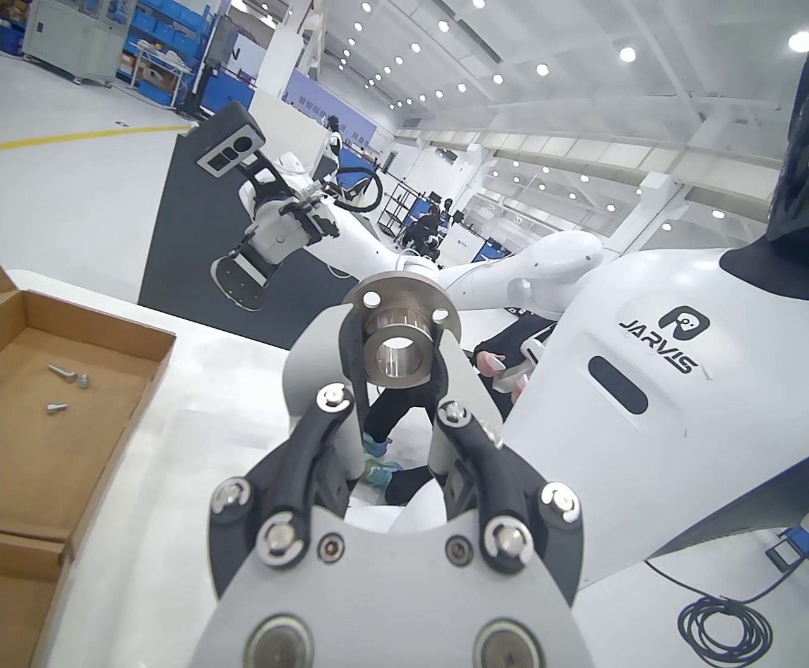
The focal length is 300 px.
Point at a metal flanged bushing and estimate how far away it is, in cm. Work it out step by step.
Position in the image: (406, 309)
Endpoints: (389, 272), (424, 381)
Span in the image = √((424 − 389)² + (381 − 272)²) = 114 px
Physical span ≈ 5.1 cm
Depth = focal length × physical span ÷ span in the image = 300 × 5.1 ÷ 114 = 13.4 cm
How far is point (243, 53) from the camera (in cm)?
513.9
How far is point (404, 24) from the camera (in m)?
5.71
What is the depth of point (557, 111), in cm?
601.0
